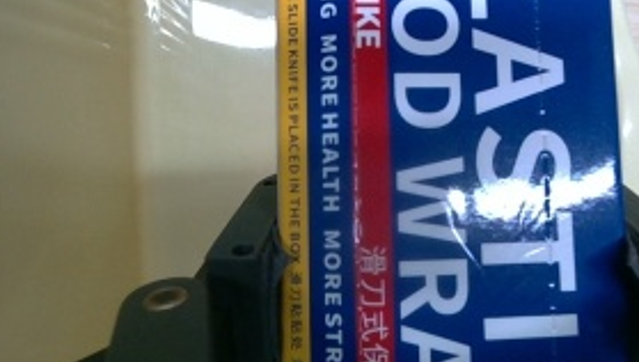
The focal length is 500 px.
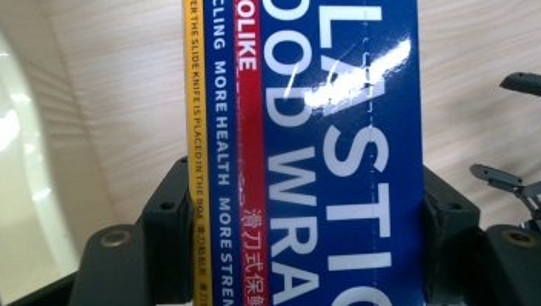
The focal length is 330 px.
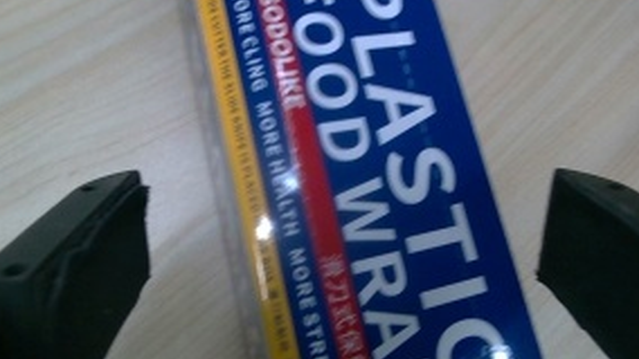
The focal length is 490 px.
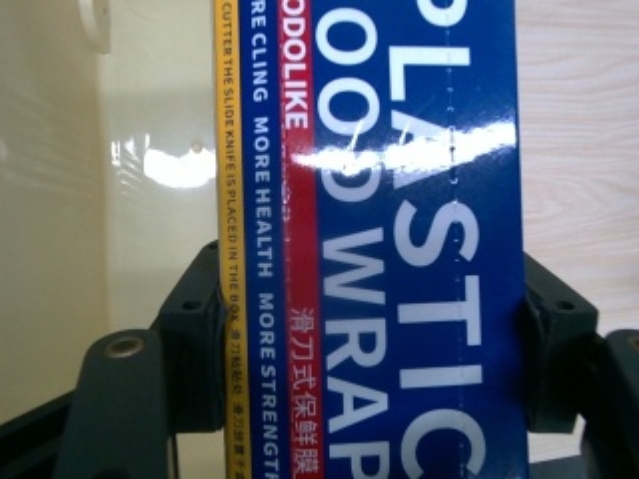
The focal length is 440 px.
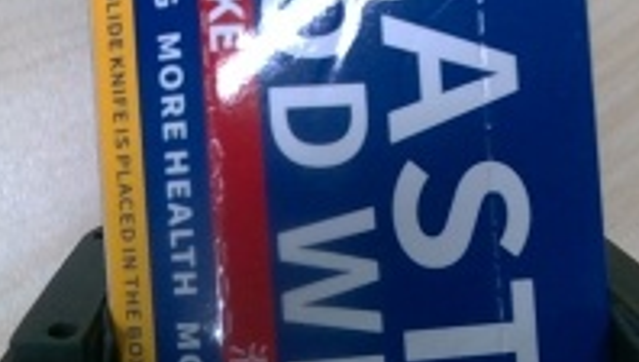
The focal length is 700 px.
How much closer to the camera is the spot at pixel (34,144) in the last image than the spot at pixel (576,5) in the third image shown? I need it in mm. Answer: 70 mm.
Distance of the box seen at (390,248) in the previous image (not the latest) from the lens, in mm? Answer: 79 mm.
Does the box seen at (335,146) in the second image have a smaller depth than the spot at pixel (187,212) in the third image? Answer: Yes.
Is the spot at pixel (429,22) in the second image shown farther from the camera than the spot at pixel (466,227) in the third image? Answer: Yes.
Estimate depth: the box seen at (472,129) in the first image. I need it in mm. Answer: 77 mm.
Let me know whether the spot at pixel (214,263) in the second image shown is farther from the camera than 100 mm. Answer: No.
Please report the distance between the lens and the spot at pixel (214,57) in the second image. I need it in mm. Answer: 76 mm.
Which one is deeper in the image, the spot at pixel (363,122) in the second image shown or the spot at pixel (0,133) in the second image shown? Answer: The spot at pixel (0,133) in the second image shown.
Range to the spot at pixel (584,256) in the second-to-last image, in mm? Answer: 408 mm.
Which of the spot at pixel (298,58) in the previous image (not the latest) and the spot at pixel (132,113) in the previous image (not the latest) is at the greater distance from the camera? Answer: The spot at pixel (132,113) in the previous image (not the latest).
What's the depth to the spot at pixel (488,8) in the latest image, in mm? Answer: 81 mm.
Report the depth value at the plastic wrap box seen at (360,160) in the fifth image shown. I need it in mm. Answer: 78 mm.
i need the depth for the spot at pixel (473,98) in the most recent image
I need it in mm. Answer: 80 mm.
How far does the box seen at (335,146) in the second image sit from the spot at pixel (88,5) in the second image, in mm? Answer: 293 mm.
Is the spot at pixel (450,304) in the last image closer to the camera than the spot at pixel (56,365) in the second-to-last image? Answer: Yes.
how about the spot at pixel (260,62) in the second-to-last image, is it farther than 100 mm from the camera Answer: No.
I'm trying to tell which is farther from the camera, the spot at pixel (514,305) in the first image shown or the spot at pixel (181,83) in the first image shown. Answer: The spot at pixel (181,83) in the first image shown.
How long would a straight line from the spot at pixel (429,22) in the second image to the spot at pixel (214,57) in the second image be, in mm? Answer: 372 mm.
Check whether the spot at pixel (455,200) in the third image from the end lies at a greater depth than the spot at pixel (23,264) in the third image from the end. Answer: Yes.
